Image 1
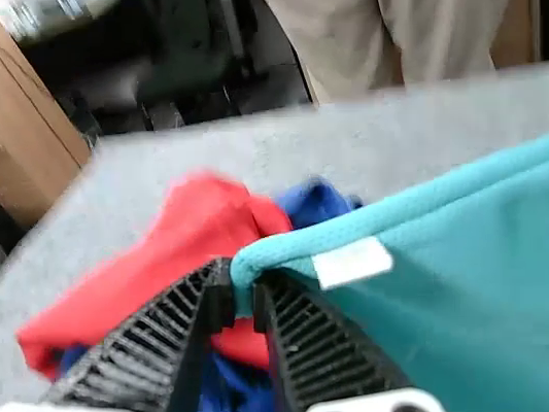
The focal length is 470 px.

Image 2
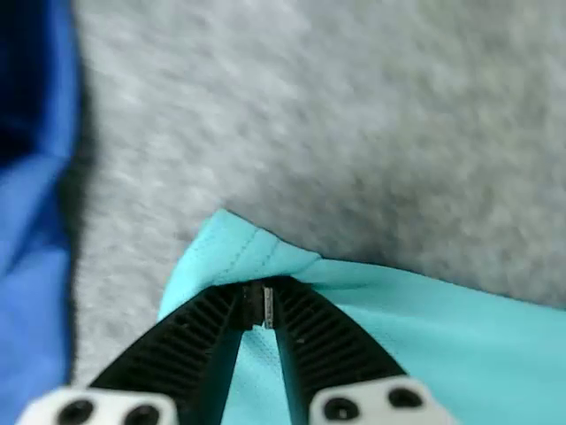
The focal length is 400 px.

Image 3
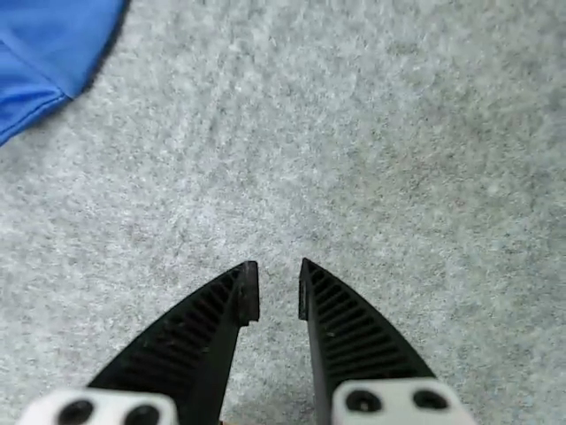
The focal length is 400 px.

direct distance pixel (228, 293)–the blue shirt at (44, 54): 10.9 cm.
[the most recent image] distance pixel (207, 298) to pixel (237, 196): 7.0 cm.
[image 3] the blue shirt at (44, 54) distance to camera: 14.4 cm.
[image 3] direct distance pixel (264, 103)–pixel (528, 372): 20.2 cm.
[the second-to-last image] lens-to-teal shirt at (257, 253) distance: 13.1 cm.
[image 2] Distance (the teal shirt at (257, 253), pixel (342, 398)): 6.2 cm.
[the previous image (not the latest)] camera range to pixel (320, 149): 11.9 cm.
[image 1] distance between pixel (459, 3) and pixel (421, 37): 6.3 cm.
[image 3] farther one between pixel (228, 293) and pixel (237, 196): Pixel (237, 196).
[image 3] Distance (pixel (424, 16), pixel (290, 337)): 15.7 cm.
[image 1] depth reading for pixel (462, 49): 69.8 cm.
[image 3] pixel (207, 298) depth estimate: 11.4 cm.
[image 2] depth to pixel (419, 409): 7.3 cm.
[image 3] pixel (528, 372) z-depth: 21.8 cm.
